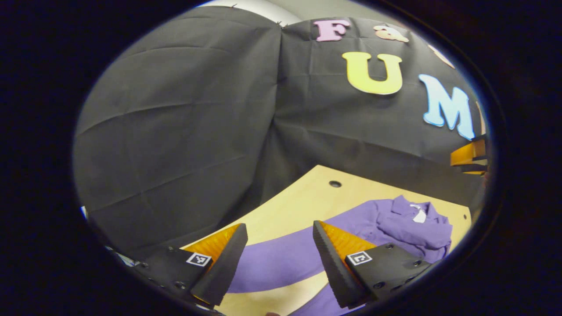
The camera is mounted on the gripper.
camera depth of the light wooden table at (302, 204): 42.5 cm
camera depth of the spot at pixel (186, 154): 61.9 cm
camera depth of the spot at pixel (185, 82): 48.9 cm
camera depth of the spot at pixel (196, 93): 56.0 cm
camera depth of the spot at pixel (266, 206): 41.1 cm
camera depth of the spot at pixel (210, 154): 72.7 cm
